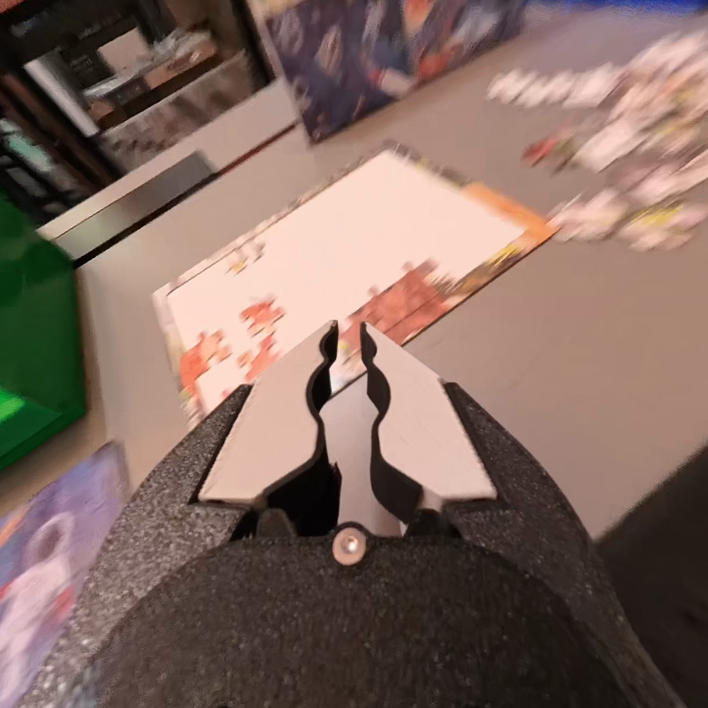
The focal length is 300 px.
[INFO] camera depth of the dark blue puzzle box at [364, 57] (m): 0.331
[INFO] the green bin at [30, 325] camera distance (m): 0.244
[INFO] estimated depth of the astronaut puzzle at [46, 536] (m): 0.198
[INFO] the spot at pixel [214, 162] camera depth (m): 0.415
